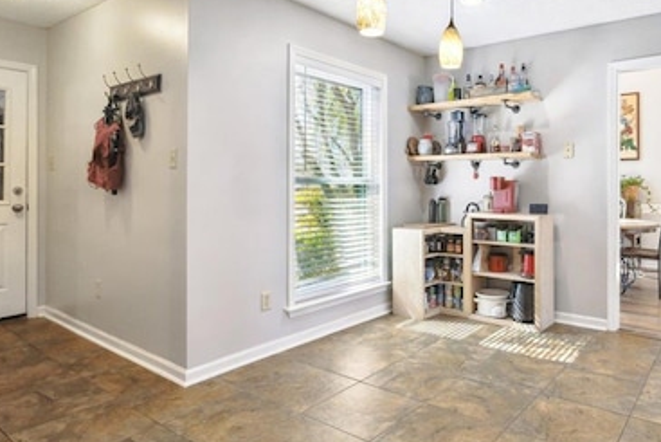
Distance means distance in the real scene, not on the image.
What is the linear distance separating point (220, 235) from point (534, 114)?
273 cm

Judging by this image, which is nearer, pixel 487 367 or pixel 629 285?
pixel 487 367

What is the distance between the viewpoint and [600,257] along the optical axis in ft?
11.3

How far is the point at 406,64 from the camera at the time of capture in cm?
435

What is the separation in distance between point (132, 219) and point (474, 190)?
2.82 metres

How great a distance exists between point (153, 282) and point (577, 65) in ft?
11.7

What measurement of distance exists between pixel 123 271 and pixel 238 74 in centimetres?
158

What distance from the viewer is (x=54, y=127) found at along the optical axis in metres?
4.45

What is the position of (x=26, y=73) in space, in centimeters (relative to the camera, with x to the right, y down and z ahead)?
(-253, -130, 449)

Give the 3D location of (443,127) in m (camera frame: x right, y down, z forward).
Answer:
(1.17, -0.95, 4.47)

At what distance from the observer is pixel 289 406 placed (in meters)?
2.63

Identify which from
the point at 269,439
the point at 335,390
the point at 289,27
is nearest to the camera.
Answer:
the point at 269,439

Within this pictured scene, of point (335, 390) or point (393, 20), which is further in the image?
point (393, 20)

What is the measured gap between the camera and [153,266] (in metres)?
3.26

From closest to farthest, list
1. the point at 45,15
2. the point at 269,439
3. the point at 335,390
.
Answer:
the point at 269,439 < the point at 335,390 < the point at 45,15

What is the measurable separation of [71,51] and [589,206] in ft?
14.5

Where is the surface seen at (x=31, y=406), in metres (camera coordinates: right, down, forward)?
(-1.51, 0.95, 2.90)

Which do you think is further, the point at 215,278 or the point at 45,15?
the point at 45,15

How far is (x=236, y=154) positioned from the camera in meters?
3.16

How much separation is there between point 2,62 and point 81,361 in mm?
2626

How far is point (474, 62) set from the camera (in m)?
4.16

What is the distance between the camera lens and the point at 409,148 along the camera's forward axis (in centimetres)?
438

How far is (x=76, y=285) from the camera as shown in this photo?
4.17 metres
